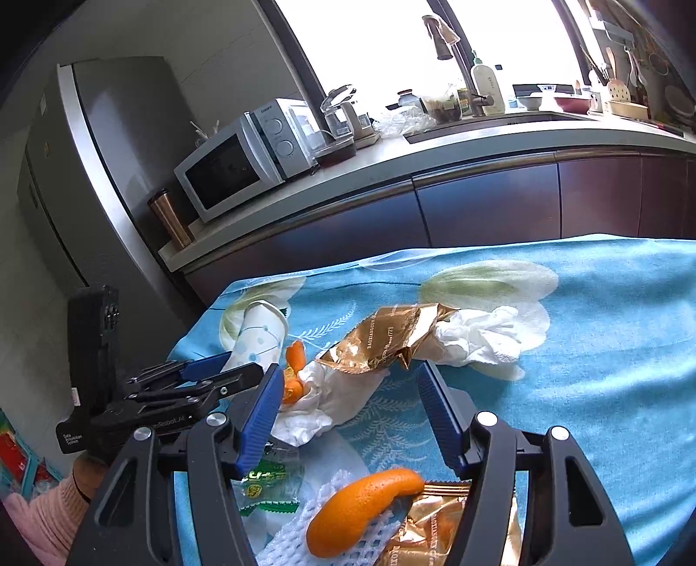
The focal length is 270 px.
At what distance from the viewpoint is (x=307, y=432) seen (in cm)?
17.4

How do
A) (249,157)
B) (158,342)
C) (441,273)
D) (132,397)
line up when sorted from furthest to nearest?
(158,342), (249,157), (441,273), (132,397)

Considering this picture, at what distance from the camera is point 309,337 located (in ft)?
0.93

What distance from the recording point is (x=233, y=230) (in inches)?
24.21

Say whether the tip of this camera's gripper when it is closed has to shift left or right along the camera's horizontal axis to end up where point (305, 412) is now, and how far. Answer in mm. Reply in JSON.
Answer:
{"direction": "left", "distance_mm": 34}

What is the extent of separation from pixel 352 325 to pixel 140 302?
2.804 feet

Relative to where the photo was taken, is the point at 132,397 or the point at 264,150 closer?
the point at 132,397

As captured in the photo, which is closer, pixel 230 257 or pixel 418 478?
pixel 418 478

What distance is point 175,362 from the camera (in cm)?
21.1

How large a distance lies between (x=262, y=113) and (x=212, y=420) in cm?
79.2

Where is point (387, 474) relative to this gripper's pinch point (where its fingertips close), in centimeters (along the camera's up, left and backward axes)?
(-6.2, -2.1, 0.1)

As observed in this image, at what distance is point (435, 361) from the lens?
179 mm

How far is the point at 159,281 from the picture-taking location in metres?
0.69

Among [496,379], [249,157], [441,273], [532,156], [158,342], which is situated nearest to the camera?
[496,379]

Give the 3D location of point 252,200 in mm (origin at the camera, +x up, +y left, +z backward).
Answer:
(314, 305, -759)

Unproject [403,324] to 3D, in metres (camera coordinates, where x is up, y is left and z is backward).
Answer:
(-0.017, -0.041, -0.200)

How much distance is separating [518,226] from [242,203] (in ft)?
2.68

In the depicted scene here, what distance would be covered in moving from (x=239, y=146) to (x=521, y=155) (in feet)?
2.37

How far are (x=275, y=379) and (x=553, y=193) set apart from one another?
64.1 centimetres

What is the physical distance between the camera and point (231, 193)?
0.75 m

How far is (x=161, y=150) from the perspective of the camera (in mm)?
709

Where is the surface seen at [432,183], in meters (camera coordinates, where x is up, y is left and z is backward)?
(0.237, -0.168, -0.486)

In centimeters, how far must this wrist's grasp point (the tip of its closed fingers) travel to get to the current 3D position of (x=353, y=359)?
6.6

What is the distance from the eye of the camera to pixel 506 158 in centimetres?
41.9

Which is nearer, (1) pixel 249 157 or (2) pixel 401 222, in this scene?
(2) pixel 401 222

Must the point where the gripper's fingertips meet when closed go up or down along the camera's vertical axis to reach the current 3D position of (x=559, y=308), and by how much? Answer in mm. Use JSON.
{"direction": "up", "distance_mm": 31}

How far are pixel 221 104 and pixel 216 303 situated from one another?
3.266ft
